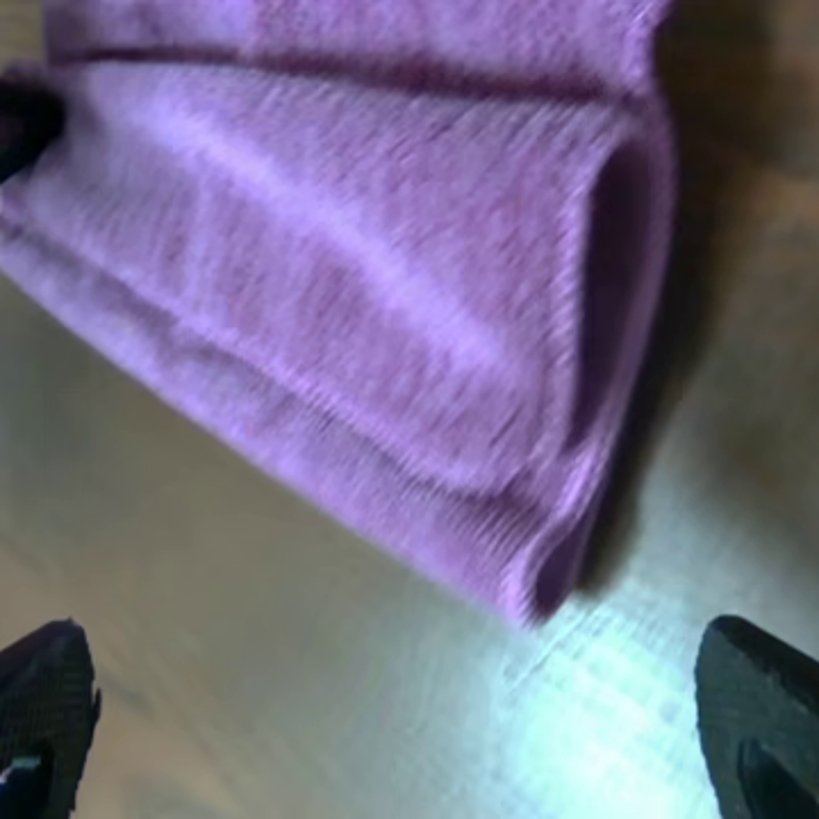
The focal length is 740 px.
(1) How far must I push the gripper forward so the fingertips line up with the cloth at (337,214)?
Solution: 99 mm.
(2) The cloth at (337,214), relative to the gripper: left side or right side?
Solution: Left.
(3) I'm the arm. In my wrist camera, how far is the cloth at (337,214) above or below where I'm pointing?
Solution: 41 mm up.
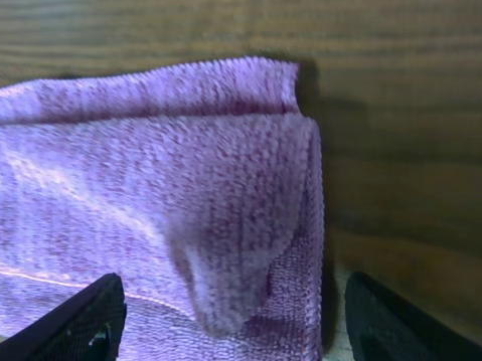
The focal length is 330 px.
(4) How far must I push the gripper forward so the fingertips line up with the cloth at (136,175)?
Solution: 34 mm.
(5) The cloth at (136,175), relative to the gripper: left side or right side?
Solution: Left.
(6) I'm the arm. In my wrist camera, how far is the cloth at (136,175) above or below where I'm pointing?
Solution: 24 mm up.
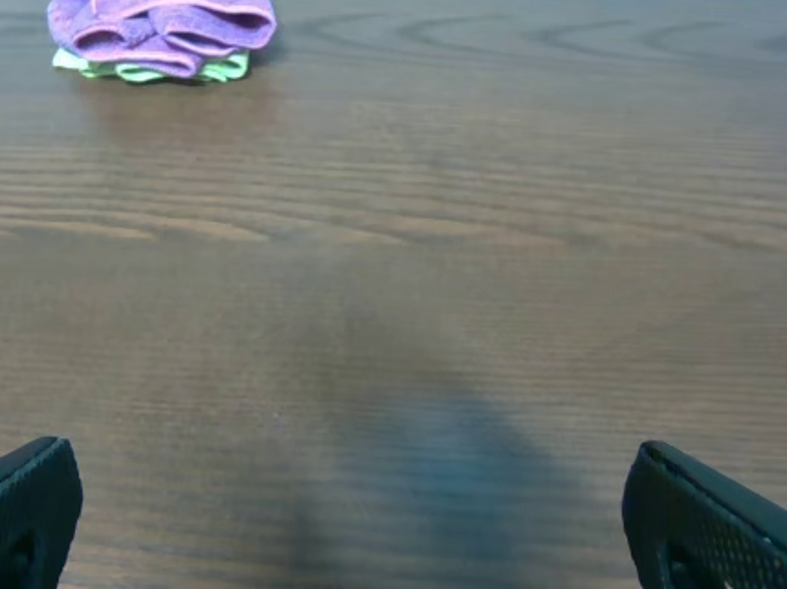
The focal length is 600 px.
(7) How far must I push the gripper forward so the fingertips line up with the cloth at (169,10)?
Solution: 356 mm.
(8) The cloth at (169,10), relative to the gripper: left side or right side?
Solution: Left.
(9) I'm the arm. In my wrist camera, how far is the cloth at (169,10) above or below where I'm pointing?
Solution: 48 mm up.
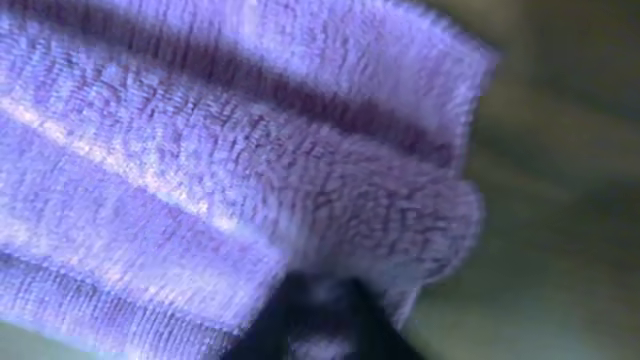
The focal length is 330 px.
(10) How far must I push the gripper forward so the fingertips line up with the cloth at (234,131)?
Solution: 6 mm.
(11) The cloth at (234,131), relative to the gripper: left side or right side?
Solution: Left.
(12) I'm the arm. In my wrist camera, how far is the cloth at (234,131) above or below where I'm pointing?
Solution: 48 mm up.
